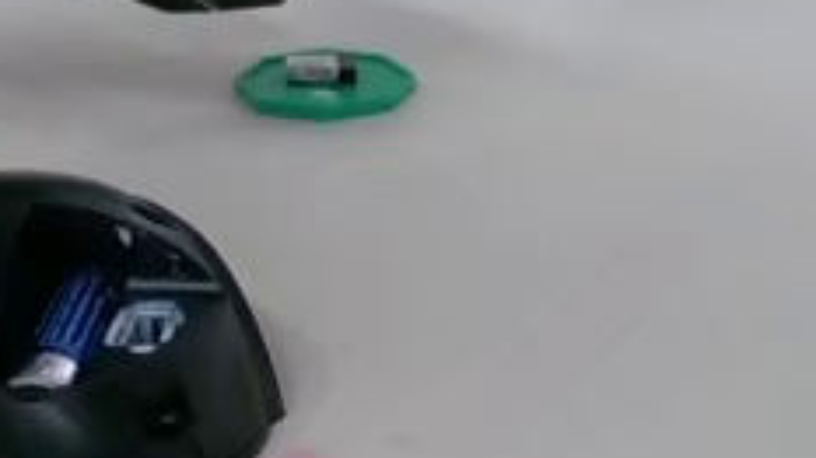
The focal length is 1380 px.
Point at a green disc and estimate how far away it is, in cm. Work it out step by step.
Pixel: (285, 85)
Edges: (236, 85), (415, 85)
Apparent size = 415 − 236 = 179 px
Actual size ≈ 4.8 cm
Depth = focal length × actual size / apparent size = 1380 × 4.8 / 179 = 37.0 cm
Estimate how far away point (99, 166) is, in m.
0.33
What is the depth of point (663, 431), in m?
0.23
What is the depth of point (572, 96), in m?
0.37
